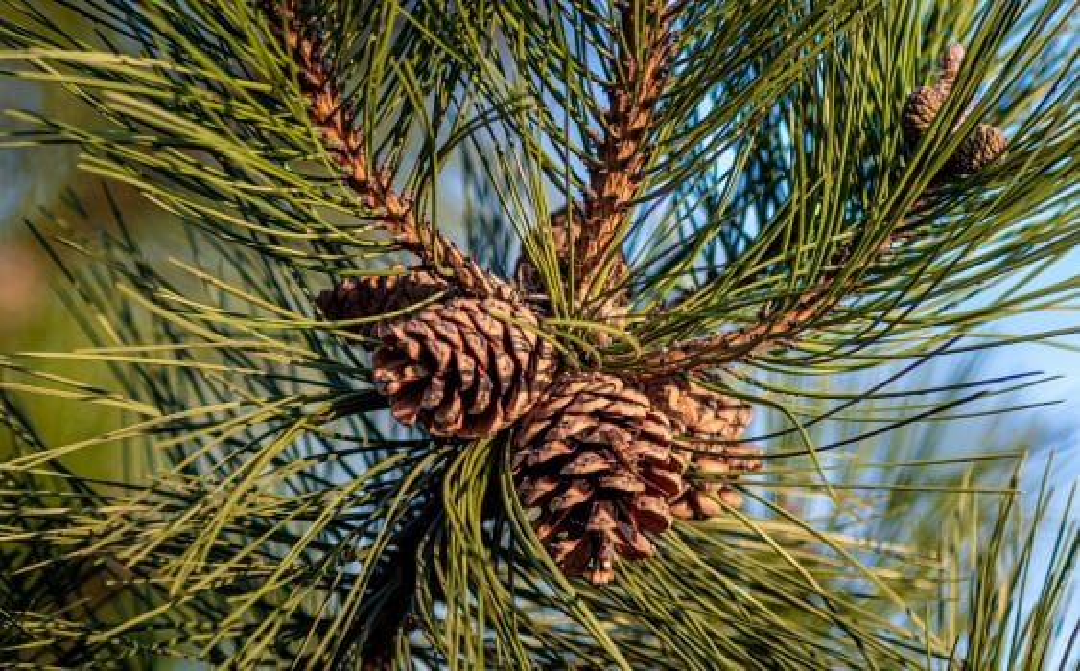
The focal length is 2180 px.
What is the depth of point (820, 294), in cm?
64.5
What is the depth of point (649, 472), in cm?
63.3
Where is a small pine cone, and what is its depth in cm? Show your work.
Position in the image: (595, 474)
Opposite edges: (587, 374), (605, 581)
Apparent size = sqrt((605 - 587)**2 + (581 - 374)**2) = 208 px
Real size ~ 6.0 cm
Distance from the camera = focal length * real size / apparent size = 2180 * 6.0 / 208 = 62.9 cm
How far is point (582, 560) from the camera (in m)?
0.635
